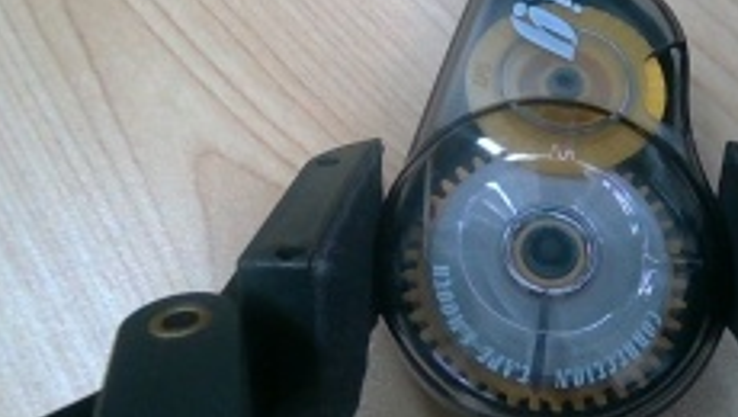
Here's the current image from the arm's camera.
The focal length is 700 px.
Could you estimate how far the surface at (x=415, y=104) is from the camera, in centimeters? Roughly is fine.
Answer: roughly 13 centimeters
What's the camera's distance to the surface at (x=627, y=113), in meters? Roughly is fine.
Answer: roughly 0.09 meters
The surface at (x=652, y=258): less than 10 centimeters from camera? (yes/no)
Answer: yes
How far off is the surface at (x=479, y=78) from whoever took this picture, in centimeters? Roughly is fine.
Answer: roughly 9 centimeters
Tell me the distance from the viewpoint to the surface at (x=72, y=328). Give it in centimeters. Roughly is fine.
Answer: roughly 13 centimeters
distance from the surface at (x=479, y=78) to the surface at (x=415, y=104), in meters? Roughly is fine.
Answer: roughly 0.04 meters
